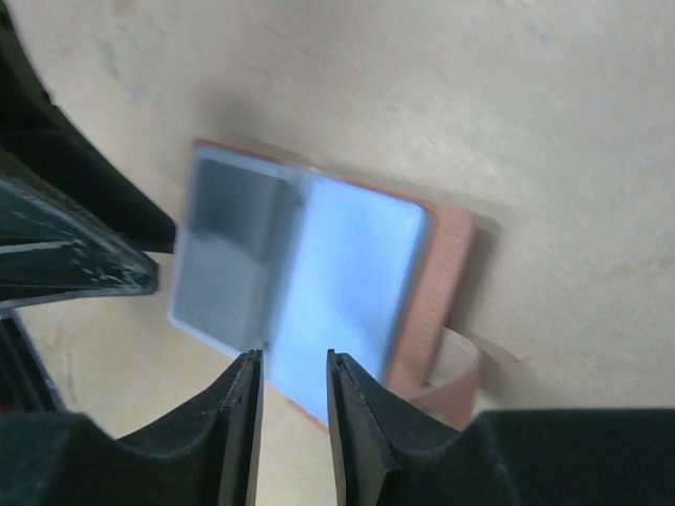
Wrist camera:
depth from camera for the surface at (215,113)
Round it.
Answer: about 25 cm
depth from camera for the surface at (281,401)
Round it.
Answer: about 22 cm
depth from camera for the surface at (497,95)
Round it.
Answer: about 16 cm
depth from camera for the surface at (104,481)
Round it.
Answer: about 4 cm
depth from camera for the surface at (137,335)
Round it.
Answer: about 29 cm
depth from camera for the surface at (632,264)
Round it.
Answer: about 14 cm
